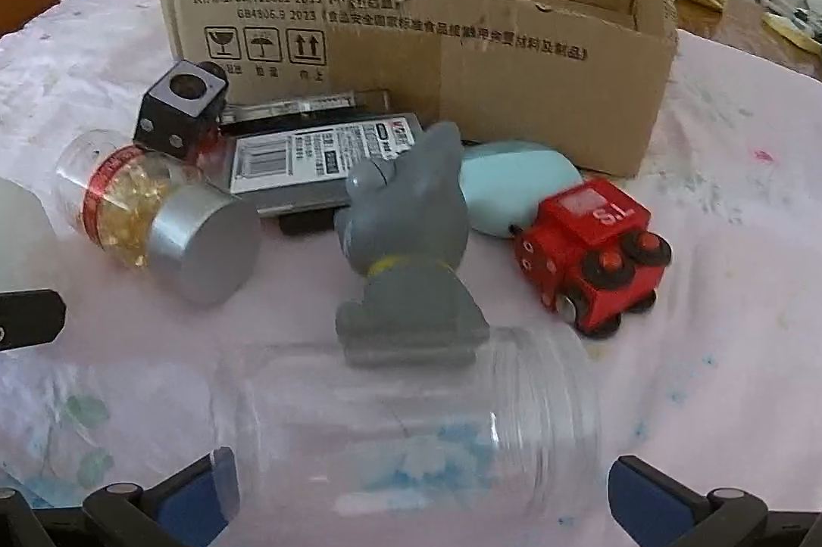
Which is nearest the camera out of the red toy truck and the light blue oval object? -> the red toy truck
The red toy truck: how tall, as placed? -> 2.8cm
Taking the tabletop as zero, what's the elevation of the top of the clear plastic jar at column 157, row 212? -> 4.2cm
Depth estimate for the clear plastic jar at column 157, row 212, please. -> 17.0cm
